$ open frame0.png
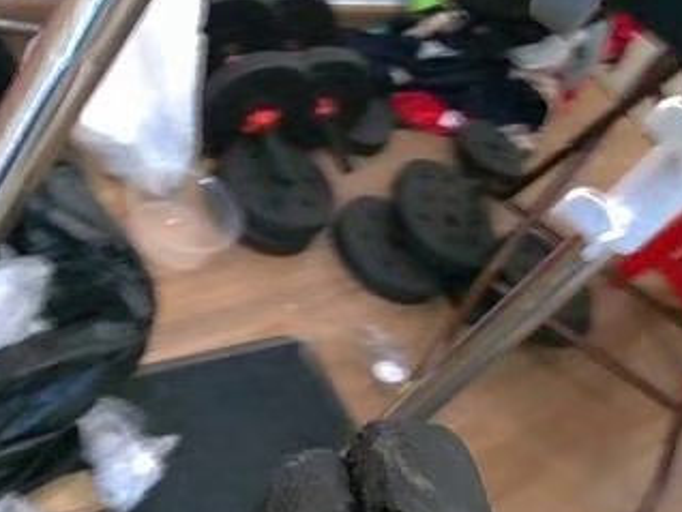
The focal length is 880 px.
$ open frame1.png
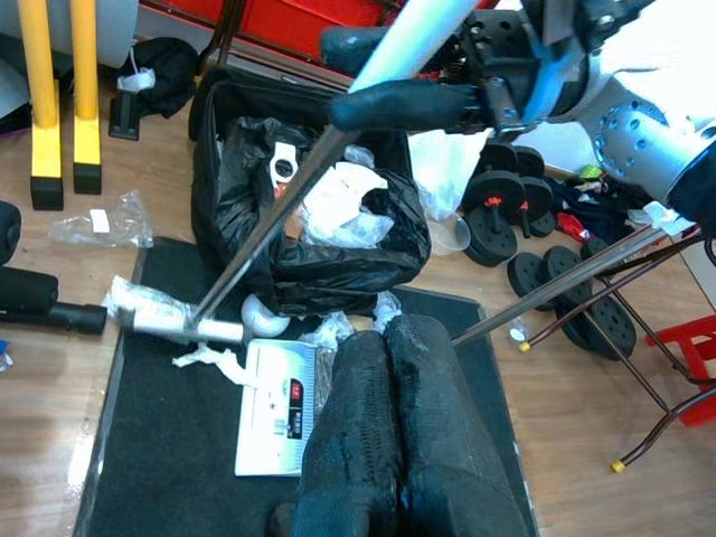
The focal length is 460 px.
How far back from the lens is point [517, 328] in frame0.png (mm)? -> 360 mm
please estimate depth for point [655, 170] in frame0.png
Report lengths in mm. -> 312 mm
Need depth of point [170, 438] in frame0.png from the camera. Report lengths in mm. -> 887 mm
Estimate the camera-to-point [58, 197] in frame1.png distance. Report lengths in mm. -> 803 mm
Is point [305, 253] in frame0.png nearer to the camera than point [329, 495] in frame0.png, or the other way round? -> Point [329, 495] in frame0.png
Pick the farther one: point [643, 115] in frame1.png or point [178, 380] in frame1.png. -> Point [178, 380] in frame1.png
